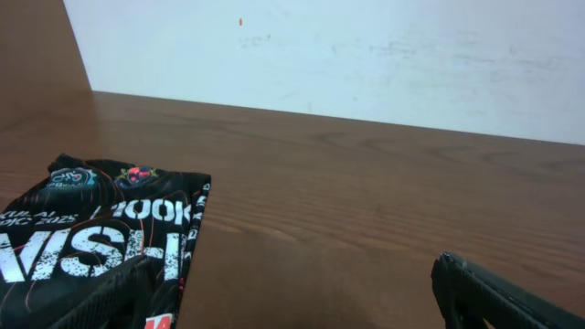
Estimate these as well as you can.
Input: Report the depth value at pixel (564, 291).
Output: ~29.5 cm
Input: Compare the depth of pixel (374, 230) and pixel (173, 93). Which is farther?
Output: pixel (173, 93)
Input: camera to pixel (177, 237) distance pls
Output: ~29.4 cm
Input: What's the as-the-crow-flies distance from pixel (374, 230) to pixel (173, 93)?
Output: ~50.9 cm
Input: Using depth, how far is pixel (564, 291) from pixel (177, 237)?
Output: ~39.0 cm
